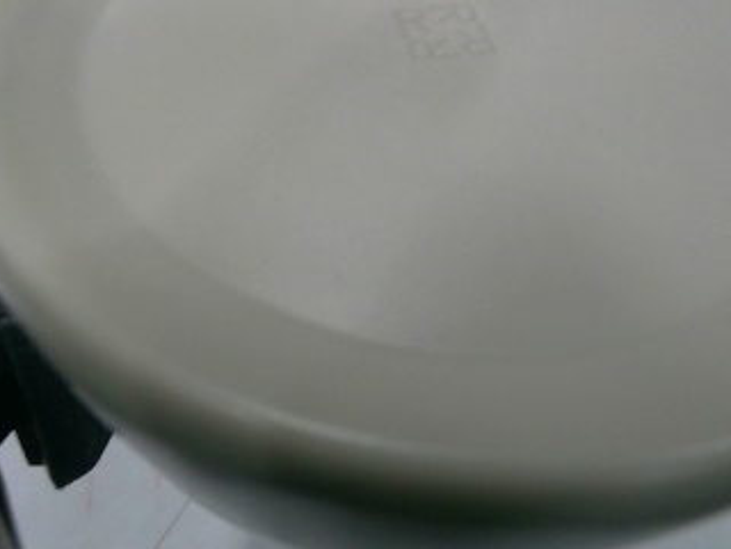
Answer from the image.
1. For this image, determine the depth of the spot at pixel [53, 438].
About 7 cm
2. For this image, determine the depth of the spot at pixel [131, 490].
About 17 cm
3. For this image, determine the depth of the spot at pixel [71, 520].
About 16 cm
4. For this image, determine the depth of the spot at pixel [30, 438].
About 7 cm
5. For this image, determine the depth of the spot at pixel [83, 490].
About 17 cm
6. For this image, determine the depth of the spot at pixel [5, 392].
About 7 cm
